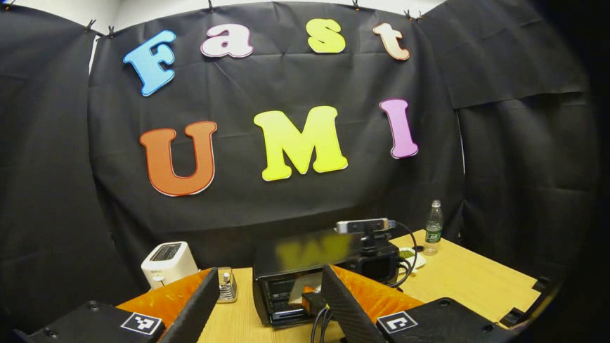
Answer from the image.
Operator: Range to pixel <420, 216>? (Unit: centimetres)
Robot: 100.6
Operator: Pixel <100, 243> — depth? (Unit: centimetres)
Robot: 55.8
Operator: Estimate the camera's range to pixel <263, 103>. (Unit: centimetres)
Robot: 82.9
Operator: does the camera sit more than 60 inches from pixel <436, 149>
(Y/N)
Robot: N.
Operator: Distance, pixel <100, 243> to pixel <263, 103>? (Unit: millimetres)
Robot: 929
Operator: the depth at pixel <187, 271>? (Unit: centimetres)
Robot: 54.5
